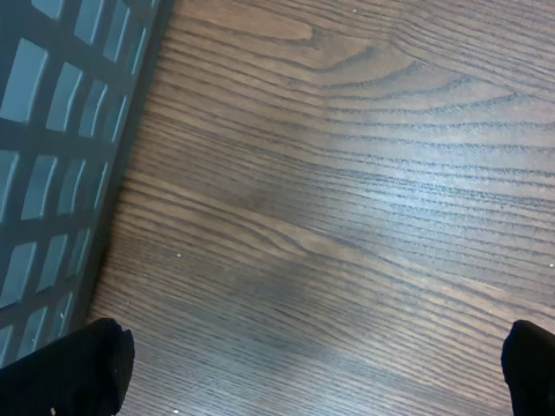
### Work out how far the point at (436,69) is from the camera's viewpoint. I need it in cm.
22.8 cm

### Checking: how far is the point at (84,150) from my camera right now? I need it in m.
0.179 m

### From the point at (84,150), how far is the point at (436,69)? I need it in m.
0.203 m

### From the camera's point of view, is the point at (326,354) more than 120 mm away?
Yes

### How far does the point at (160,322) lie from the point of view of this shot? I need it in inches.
10.0 in

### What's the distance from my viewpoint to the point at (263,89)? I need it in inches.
9.5 in

